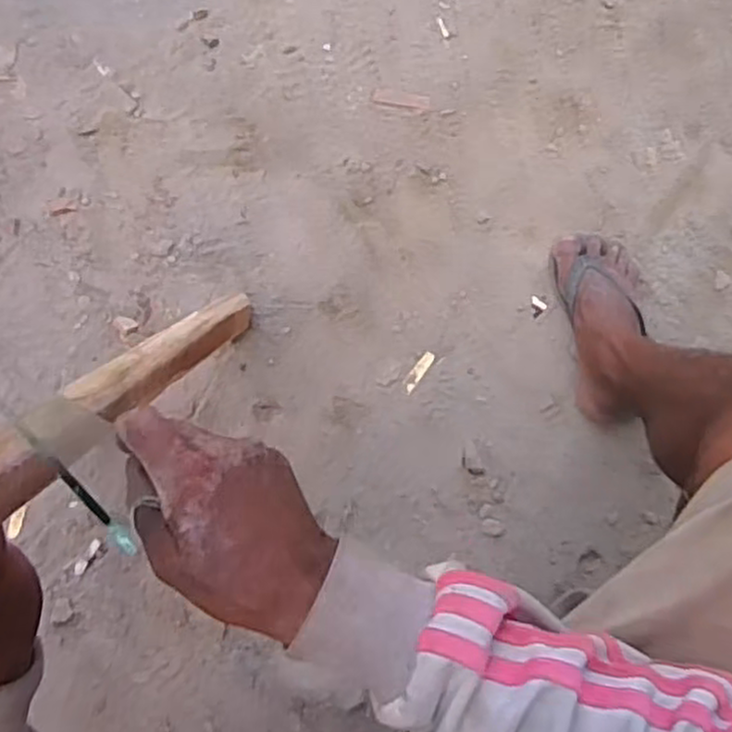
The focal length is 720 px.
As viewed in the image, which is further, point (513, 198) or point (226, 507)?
point (513, 198)

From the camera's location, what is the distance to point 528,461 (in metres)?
0.858

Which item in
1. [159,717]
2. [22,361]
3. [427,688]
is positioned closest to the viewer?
[427,688]

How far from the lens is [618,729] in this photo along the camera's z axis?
1.214 ft

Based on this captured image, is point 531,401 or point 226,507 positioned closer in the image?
point 226,507

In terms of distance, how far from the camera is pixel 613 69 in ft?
3.392

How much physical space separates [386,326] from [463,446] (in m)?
0.174

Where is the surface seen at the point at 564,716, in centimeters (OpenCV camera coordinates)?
(9.3, 16.1, 36.8)

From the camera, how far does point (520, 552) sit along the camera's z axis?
32.53 inches

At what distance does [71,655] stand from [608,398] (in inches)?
24.68

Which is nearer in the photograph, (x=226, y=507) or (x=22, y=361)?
(x=226, y=507)

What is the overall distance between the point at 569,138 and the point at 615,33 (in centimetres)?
21.3

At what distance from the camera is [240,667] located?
0.794m

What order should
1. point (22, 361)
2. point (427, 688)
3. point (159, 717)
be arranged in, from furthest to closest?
1. point (22, 361)
2. point (159, 717)
3. point (427, 688)

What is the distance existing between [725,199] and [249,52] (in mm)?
705

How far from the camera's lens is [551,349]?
899mm

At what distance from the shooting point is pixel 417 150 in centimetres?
98.4

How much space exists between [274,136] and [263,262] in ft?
0.659

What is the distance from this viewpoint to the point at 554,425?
0.872 metres

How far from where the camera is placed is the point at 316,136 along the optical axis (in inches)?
38.96

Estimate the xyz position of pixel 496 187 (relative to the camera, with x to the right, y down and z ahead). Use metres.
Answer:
(0.179, -0.250, 0.966)

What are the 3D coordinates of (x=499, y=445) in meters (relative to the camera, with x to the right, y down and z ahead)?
(0.155, 0.085, 0.864)

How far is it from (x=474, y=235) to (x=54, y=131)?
0.607 m
